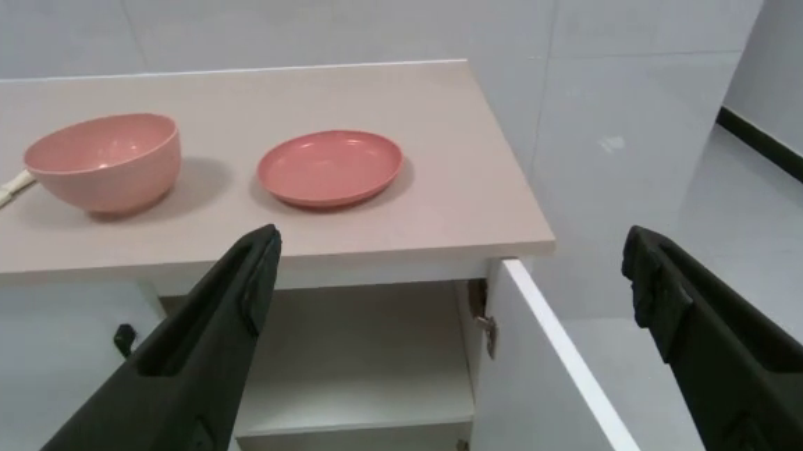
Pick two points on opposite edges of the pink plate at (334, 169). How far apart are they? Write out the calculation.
True span: about 16.6 cm
Edge pixels: (258, 169), (400, 169)
Span in pixels = 400 - 258 = 142 px
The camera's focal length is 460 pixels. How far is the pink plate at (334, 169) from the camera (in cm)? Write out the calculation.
Distance from the camera = focal length * true span / span in pixels = 460 * 16.6 / 142 = 53.8 cm
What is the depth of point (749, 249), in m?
1.49
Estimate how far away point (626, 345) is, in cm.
122.2
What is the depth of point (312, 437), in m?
0.95
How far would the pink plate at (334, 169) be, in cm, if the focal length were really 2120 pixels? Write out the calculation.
Distance from the camera = focal length * true span / span in pixels = 2120 * 16.6 / 142 = 247.8 cm
